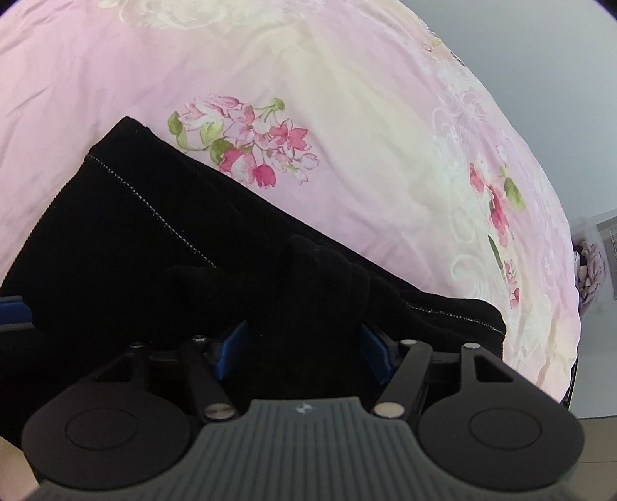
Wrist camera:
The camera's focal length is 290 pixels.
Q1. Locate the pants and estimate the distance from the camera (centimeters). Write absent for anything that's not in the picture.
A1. (192, 239), 15 cm

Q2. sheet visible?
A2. yes

